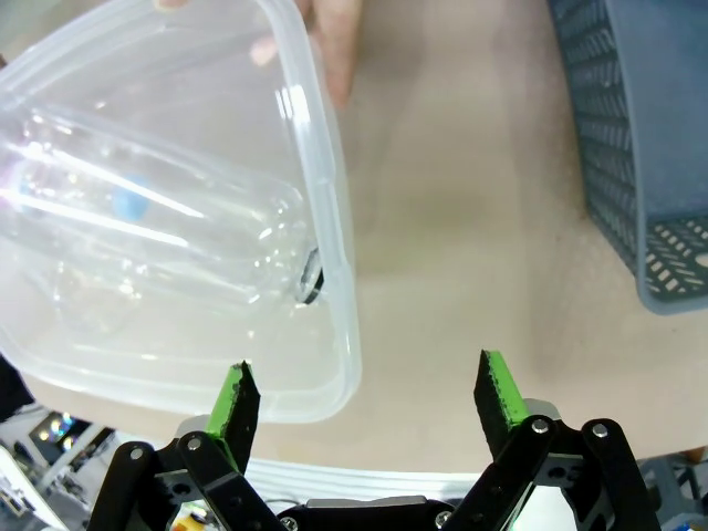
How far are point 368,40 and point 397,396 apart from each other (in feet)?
1.046

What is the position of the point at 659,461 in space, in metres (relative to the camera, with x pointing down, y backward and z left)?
(0.811, -1.230, -1.312)

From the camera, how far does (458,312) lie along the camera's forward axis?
0.334 meters

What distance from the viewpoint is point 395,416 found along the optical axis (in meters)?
0.395

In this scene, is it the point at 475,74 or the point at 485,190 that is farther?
the point at 485,190

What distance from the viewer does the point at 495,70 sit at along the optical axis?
0.826 feet

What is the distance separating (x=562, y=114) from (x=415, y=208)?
0.136 meters

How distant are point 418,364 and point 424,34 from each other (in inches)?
10.99

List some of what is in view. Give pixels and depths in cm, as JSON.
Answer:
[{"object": "dark blue-grey lattice basket", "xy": [631, 145], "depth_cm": 16.1}]

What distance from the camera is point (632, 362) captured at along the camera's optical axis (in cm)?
31.6

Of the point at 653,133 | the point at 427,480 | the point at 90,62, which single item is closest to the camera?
the point at 653,133

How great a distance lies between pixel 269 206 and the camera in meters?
0.298

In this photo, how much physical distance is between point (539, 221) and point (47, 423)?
252.9 cm

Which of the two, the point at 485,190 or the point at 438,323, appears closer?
the point at 485,190

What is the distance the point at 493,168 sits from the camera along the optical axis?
0.922 feet

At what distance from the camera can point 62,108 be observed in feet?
1.009

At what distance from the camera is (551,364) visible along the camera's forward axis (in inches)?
13.17

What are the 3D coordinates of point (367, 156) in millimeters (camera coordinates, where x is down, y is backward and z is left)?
(-89, -298, -10)
